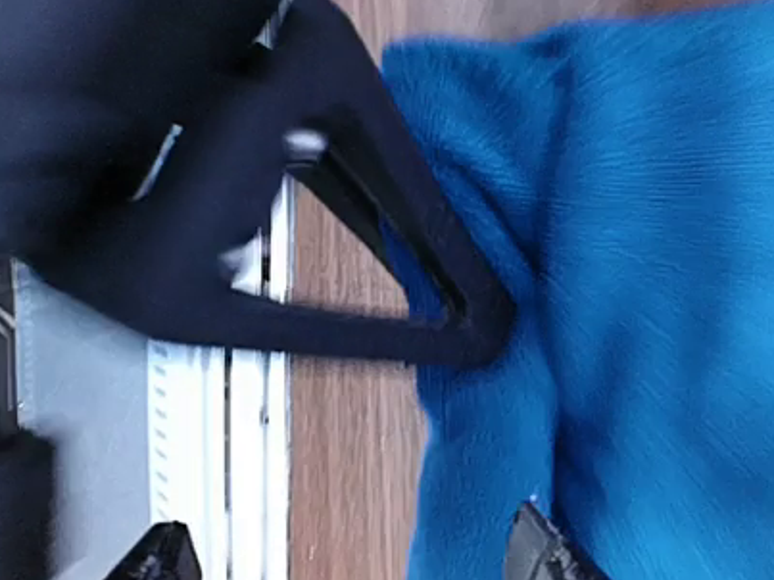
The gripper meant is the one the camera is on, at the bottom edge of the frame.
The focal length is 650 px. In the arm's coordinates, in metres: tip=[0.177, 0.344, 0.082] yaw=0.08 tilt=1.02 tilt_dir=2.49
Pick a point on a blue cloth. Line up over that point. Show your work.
Blue cloth: at (701, 196)
Spot straight below the gripper: (527, 497)
Error right in the image ≈ 0.035 m
Error up in the image ≈ 0.058 m
Image right, in the arm's axes = (cos(yaw), sin(yaw)) = (cos(0.08), sin(0.08)) = (0.997, 0.080)
Image up, in the arm's axes = (-sin(yaw), cos(yaw)) = (-0.080, 0.997)
Move = error right × image right + error up × image up = 0.035 × (0.997, 0.080) + 0.058 × (-0.080, 0.997) = (0.030, 0.061) m
New position = tip + move = (0.177, 0.344) + (0.030, 0.061) = (0.207, 0.405) m
Distance to move = √(0.030² + 0.061²) = 0.068 m
Lined up before the move (within 0.02 m)? 0.068 ≥ 0.02, so no
